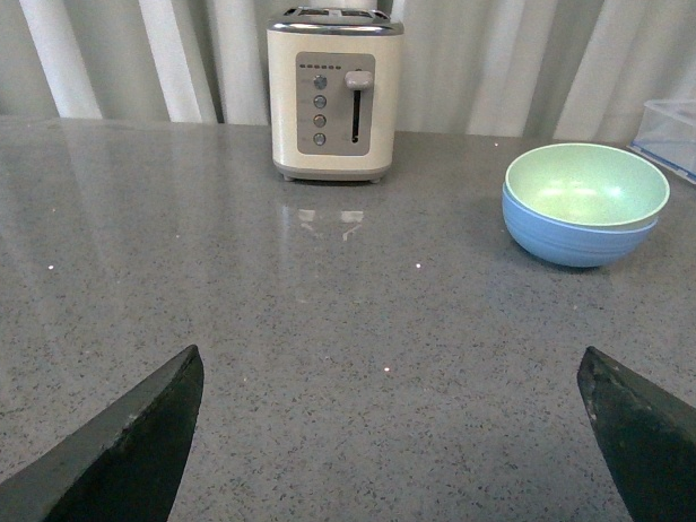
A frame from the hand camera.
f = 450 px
Prompt: the depth at pixel (281, 6) in centimeters? Digits only.
Response: 67.7

Prompt: Compute the depth of pixel (333, 232) in camera coordinates. [centimeters] Digits only.
Response: 47.2

Prompt: How far away does pixel (479, 419) sit from the point where this was shot in centimeters? Digits only.
Response: 26.9

Prompt: Estimate how far pixel (264, 424) lies from pixel (497, 18) in the physical scene. [centimeters] Digits only.
Response: 68.5

Prompt: How far away from the viewer does pixel (497, 18) sit in centimeters? Digits only.
Response: 68.5

